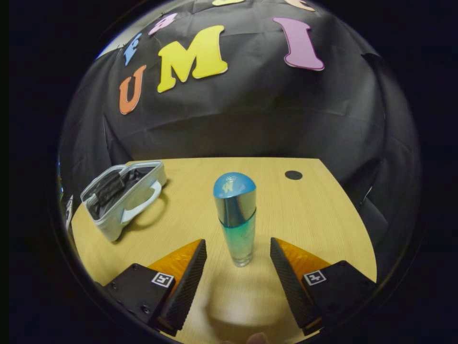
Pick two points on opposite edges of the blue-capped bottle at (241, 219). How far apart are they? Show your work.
True span ≈ 3.1 cm
Opposite edges: (219, 219), (255, 219)
Apparent span = 255 - 219 = 36 px
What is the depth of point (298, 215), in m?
0.280
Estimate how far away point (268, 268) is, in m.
0.180
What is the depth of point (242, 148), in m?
0.580
